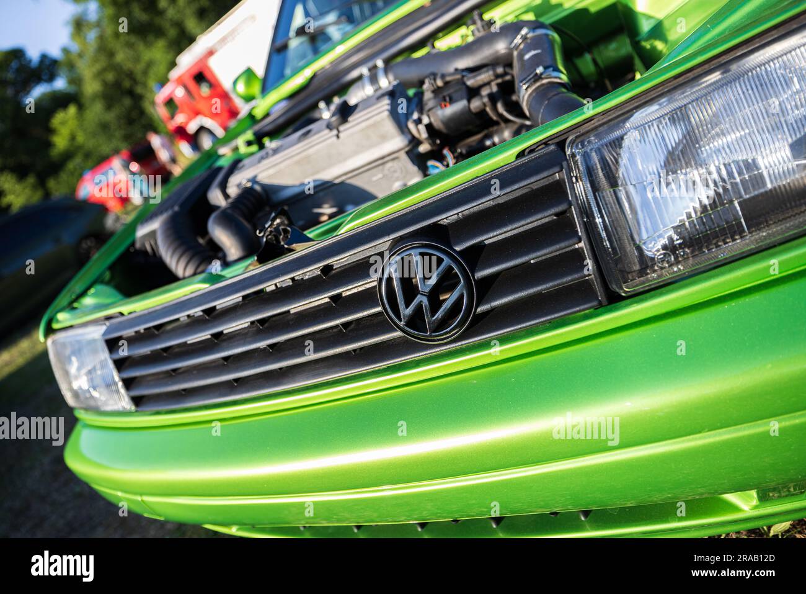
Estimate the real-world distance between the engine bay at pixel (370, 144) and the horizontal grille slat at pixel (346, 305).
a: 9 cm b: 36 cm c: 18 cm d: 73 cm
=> b
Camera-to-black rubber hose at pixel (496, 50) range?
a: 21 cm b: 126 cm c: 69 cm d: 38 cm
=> b
